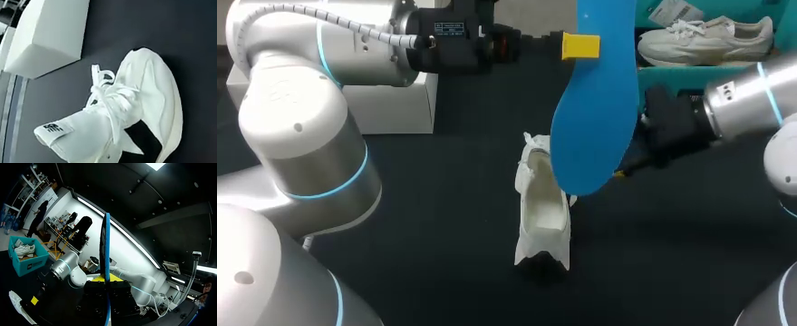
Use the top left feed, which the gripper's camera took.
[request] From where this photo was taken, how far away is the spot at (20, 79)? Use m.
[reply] approximately 1.013 m
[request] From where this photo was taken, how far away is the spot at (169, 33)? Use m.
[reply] approximately 0.280 m
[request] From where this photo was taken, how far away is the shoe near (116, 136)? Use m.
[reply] approximately 0.180 m
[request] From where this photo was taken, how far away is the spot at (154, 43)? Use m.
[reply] approximately 0.299 m
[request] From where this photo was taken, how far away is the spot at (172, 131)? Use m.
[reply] approximately 0.208 m
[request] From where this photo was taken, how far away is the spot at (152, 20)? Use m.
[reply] approximately 0.315 m
